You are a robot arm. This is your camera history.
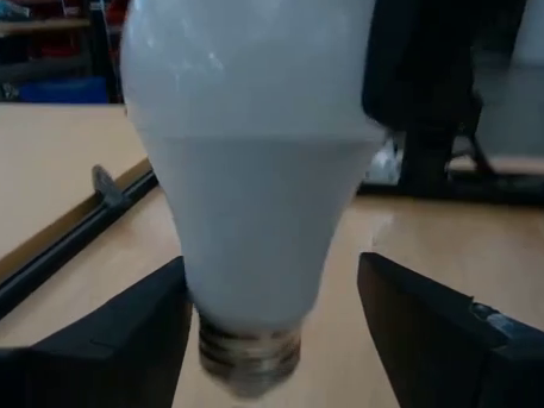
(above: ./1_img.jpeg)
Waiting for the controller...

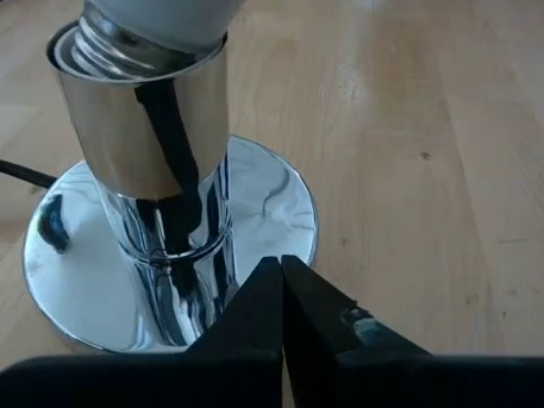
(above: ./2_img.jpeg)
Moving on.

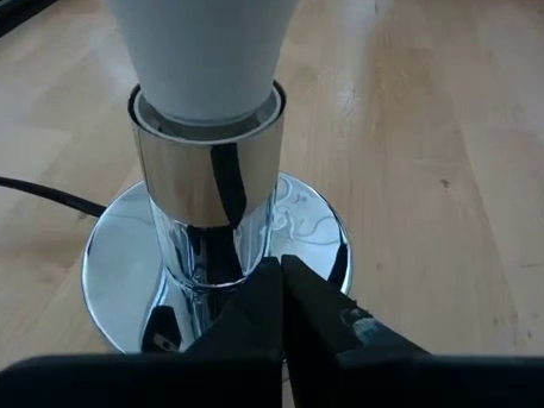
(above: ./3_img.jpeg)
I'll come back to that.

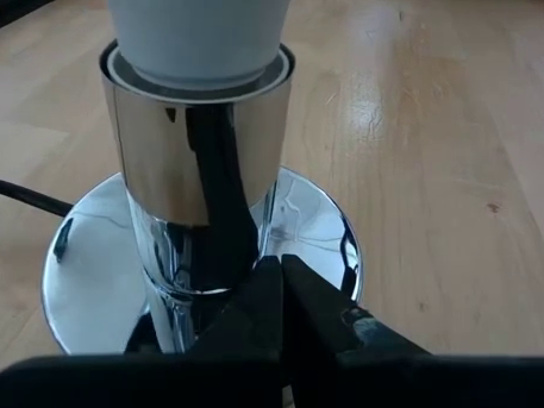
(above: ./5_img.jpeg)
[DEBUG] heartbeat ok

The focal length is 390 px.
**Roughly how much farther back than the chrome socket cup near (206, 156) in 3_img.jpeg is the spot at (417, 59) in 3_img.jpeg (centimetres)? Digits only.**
20.8

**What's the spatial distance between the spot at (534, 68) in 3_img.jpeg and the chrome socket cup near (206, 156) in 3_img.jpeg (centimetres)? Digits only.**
30.0

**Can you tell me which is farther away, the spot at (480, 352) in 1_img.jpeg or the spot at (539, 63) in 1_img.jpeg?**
spot at (539, 63) in 1_img.jpeg

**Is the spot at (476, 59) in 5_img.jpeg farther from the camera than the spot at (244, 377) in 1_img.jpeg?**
Yes

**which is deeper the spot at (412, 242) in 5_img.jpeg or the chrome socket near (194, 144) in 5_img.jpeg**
spot at (412, 242) in 5_img.jpeg

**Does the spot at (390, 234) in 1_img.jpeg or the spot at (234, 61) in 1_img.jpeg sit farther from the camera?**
spot at (390, 234) in 1_img.jpeg

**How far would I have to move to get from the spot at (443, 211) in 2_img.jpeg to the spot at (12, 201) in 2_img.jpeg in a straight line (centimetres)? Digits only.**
17.8

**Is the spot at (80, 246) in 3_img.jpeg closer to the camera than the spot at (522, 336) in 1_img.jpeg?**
No

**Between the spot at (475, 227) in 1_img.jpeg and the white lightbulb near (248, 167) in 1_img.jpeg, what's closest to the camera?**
white lightbulb near (248, 167) in 1_img.jpeg

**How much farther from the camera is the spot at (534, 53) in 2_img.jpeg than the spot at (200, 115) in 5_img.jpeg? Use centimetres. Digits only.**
17.5

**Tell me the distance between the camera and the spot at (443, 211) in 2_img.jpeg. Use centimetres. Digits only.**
15.9

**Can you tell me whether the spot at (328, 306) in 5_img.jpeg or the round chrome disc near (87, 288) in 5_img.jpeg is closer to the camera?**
spot at (328, 306) in 5_img.jpeg

